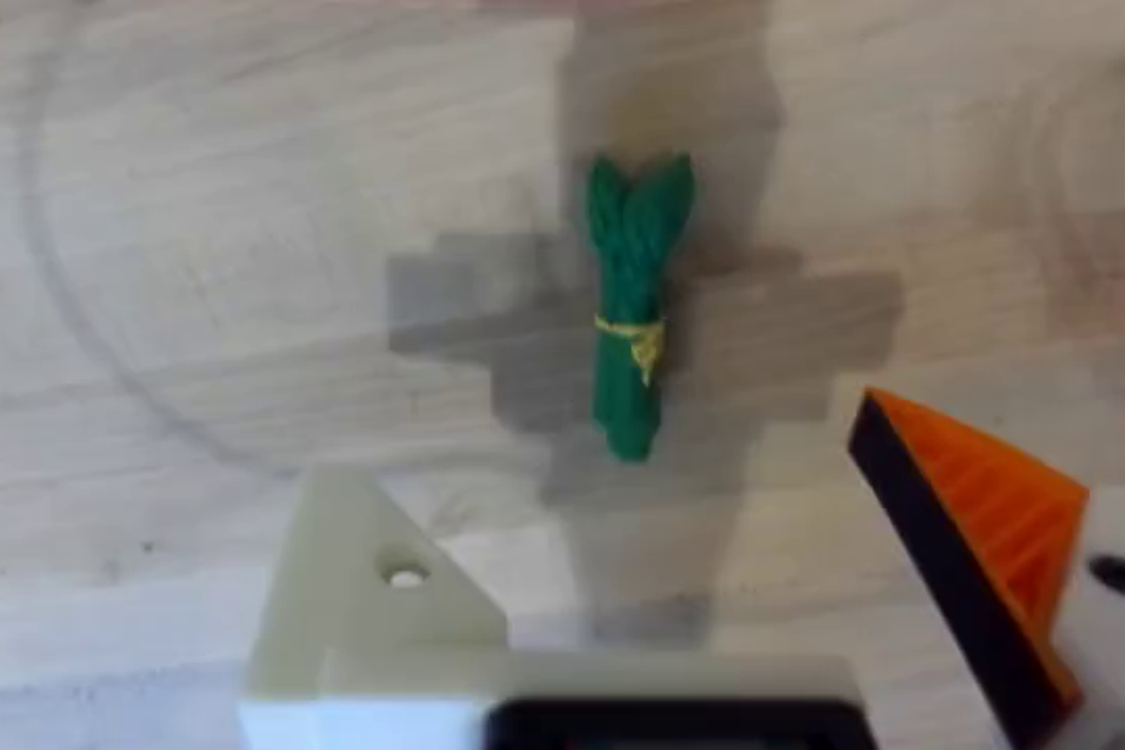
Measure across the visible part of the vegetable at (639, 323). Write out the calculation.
Actual size: about 10.1 cm
Edge pixels: (639, 169), (639, 461)
Size in the image = 461 - 169 = 292 px
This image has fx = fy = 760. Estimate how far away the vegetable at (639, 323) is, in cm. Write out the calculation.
Distance = focal length * actual size / size in the image = 760 * 10.1 / 292 = 26.3 cm
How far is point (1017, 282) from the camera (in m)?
0.269
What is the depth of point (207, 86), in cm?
24.7
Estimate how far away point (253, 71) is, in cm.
24.5
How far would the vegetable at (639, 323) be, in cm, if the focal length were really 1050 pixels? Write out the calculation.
Distance = focal length * actual size / size in the image = 1050 * 10.1 / 292 = 36.3 cm
